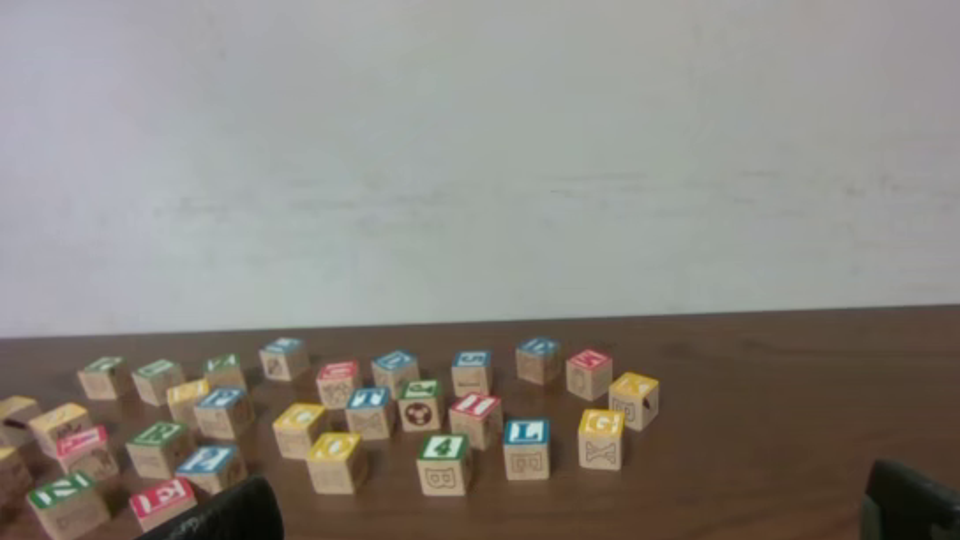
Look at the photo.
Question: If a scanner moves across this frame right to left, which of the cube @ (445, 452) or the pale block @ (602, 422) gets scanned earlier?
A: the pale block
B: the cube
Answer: A: the pale block

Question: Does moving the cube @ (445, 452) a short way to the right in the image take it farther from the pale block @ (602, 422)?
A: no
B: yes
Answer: A: no

